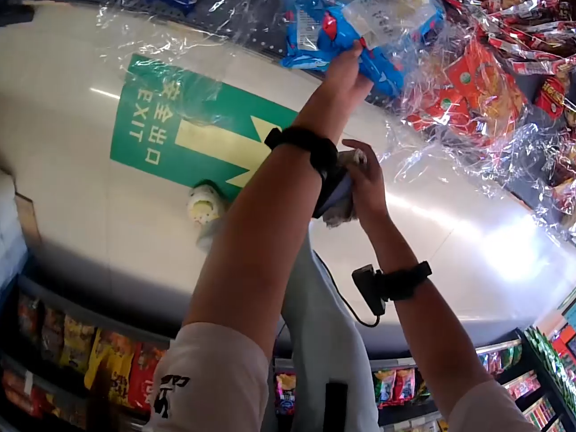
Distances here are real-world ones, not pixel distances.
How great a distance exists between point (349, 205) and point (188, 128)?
0.479 meters

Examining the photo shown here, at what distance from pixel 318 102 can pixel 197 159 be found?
1.661ft

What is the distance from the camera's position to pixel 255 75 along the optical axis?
0.559m

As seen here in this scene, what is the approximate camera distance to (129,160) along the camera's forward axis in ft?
2.189

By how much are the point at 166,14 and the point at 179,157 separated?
400mm

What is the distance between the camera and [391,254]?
13.14 inches

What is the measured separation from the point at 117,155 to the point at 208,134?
11.60 inches

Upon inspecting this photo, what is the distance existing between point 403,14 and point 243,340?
1.358 ft

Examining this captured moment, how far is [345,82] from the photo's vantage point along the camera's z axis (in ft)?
0.956

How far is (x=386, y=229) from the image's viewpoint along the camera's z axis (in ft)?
1.113

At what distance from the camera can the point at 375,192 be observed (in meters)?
0.334

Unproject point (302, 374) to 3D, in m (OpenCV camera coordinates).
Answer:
(0.014, 0.265, 0.406)

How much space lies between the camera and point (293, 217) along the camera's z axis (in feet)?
0.823

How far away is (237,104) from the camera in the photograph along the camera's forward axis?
2.073ft

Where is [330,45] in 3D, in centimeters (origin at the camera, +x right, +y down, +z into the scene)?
(4.8, -22.9, 31.6)

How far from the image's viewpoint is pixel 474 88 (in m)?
0.368

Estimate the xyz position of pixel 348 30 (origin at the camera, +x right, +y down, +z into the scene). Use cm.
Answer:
(7.2, -25.2, 30.6)
